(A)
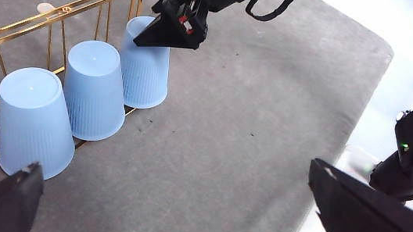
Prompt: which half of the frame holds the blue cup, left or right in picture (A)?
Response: left

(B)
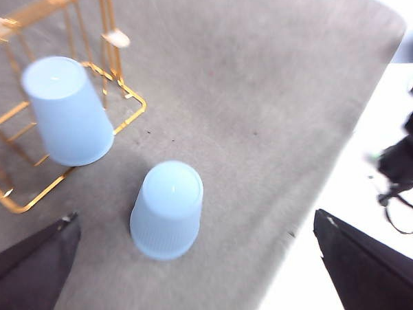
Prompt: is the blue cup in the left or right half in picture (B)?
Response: left

